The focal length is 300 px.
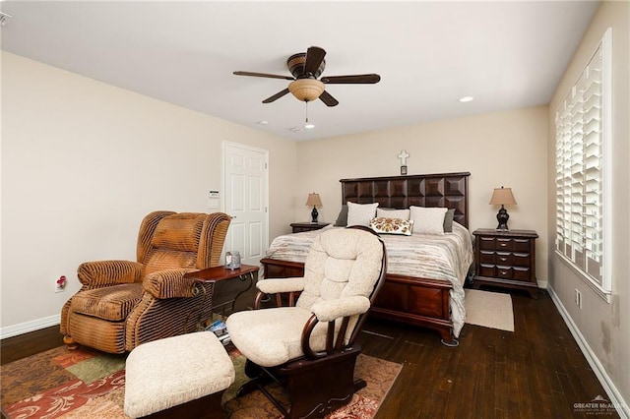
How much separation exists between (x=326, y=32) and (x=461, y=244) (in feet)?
8.92

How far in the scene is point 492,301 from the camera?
357 centimetres

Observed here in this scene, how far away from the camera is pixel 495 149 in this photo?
434cm

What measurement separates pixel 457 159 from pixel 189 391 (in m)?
4.60

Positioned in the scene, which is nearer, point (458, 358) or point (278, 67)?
point (458, 358)

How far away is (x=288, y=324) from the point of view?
1.73m

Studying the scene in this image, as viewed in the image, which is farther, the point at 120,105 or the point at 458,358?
the point at 120,105

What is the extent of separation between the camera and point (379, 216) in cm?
438

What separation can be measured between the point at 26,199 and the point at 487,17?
4134 mm

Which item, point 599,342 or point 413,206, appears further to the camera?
point 413,206

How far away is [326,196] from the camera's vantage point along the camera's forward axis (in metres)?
5.86

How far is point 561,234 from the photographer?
3.00 m

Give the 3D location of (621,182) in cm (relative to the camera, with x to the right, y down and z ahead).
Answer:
(176, -16, 171)

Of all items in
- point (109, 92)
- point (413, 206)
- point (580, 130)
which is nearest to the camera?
point (580, 130)

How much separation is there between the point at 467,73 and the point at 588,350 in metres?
2.61

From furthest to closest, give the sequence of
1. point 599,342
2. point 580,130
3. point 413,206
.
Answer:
point 413,206
point 580,130
point 599,342

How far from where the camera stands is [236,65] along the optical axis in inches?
111

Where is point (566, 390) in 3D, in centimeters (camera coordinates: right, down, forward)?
(157, 114, 186)

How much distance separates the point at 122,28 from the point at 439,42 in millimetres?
2491

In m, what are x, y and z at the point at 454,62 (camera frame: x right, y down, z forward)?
(1.30, -1.37, 2.77)

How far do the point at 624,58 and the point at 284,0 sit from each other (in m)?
2.02

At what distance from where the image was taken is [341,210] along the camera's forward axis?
5223 mm

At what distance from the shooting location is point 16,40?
2432 mm
